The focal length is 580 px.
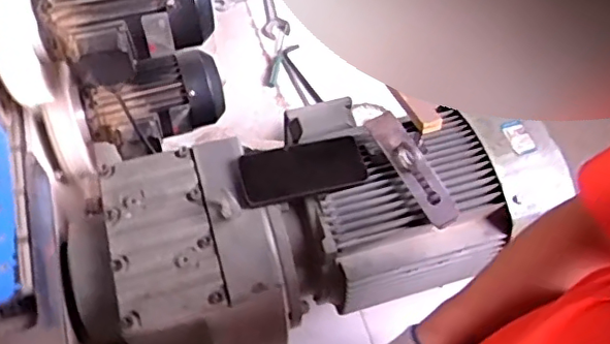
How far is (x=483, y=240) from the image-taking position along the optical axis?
78.4 centimetres

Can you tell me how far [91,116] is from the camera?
0.841 m

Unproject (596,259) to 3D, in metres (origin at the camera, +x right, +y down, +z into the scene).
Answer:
(0.254, 0.076, 0.508)

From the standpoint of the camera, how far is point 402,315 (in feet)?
3.127

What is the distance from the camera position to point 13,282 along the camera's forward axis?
23.91 inches

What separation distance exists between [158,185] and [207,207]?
0.238 ft

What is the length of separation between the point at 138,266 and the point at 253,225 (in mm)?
143

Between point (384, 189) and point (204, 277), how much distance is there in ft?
0.833

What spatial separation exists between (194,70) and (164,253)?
11.96 inches

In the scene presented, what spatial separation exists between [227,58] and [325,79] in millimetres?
210

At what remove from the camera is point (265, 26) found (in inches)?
50.90

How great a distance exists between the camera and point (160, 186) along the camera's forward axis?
748 millimetres

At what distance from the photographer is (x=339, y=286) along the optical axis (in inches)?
30.73

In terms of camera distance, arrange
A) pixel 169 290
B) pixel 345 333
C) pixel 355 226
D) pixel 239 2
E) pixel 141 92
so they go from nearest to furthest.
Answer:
1. pixel 169 290
2. pixel 355 226
3. pixel 141 92
4. pixel 345 333
5. pixel 239 2

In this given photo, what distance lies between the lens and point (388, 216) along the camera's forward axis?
0.753 m

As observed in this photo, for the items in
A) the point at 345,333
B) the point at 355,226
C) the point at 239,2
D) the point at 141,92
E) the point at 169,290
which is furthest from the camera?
the point at 239,2

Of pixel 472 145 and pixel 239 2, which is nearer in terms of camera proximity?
pixel 472 145

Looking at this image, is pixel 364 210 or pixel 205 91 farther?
pixel 205 91

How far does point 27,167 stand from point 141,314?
25.1 cm

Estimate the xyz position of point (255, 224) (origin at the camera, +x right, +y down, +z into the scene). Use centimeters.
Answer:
(-6.1, 6.5, 71.9)

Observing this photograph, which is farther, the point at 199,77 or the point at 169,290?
the point at 199,77

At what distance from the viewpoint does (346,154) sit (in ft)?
2.547

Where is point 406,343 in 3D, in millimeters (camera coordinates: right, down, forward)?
(104, 176, 599)
